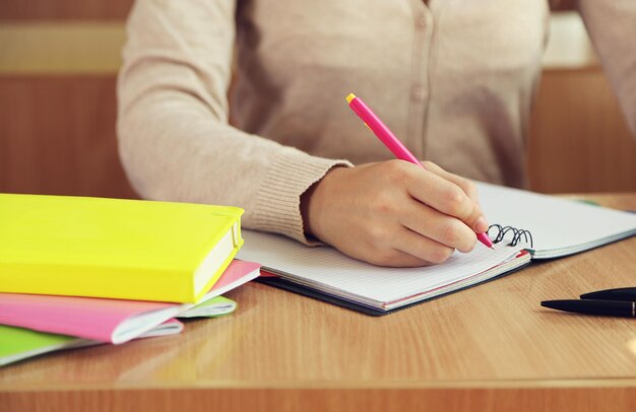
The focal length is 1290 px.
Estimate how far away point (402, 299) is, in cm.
75.6
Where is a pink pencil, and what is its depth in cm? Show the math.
Pixel: (391, 142)
Endpoints: (348, 95), (493, 248)
Apparent size = √((493 − 348)² + (248 − 95)²) = 211 px
Real size ≈ 13.6 cm
Depth = focal length × real size / apparent size = 1290 × 13.6 / 211 = 83.1 cm
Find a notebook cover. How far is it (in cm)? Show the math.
Pixel: (357, 305)
Endpoints: (257, 281), (529, 263)
Apparent size = √((529 − 257)² + (281 − 263)²) = 273 px
Real size ≈ 16.7 cm
Depth = focal length × real size / apparent size = 1290 × 16.7 / 273 = 78.9 cm
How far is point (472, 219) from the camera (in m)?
0.80
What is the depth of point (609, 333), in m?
0.72
